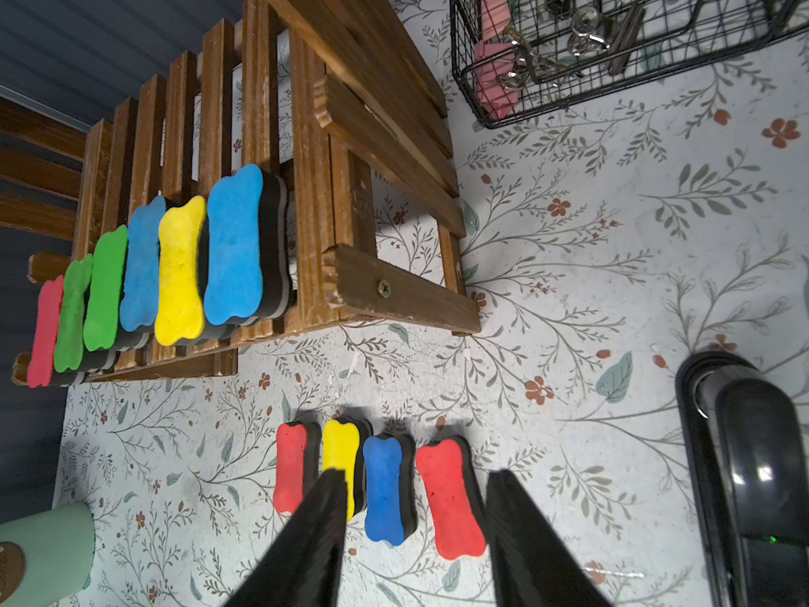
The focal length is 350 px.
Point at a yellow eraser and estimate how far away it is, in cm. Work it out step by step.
Position in the image: (179, 311)
Endpoints: (179, 339), (180, 207)
Size in the image = √((180 - 179)² + (339 - 207)²) = 132 px
Real size ≈ 6.7 cm
Distance from the camera = focal length · real size / size in the image = 350 · 6.7 / 132 = 17.8 cm
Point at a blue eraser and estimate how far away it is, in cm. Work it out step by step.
Position in the image: (391, 518)
Endpoints: (367, 490), (412, 489)
Size in the image = √((412 - 367)² + (490 - 489)²) = 45 px
Real size ≈ 3.6 cm
Distance from the camera = focal length · real size / size in the image = 350 · 3.6 / 45 = 28.0 cm
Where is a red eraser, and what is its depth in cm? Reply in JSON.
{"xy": [443, 459], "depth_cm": 25.8}
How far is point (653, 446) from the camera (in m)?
0.220
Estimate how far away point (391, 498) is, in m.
0.270
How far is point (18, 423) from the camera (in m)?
0.555
